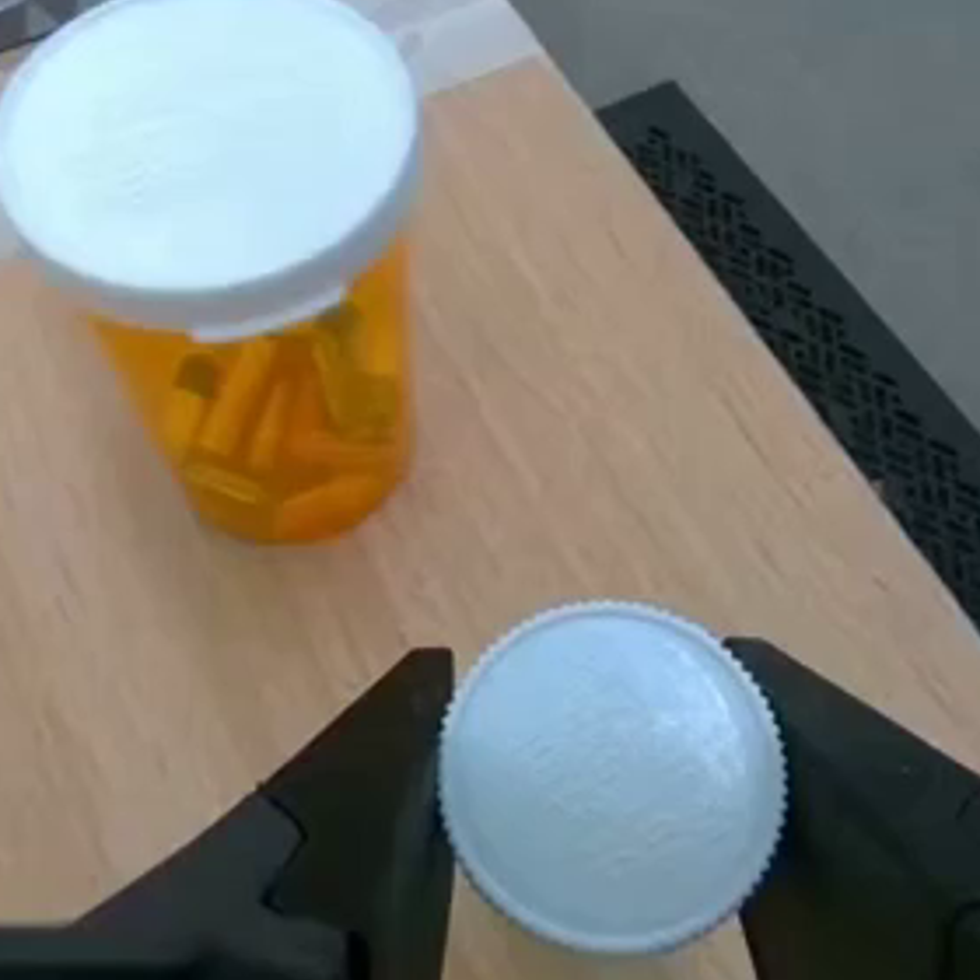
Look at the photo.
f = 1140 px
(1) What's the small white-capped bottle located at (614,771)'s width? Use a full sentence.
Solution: Side to side, the width of the small white-capped bottle located at (614,771) is about 2.6 cm.
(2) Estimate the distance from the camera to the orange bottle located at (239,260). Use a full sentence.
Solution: The camera sees the orange bottle located at (239,260) at a depth of 10.8 cm.
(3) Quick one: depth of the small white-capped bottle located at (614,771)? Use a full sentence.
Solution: In camera coordinates, the small white-capped bottle located at (614,771) has a depth of 8.0 cm.
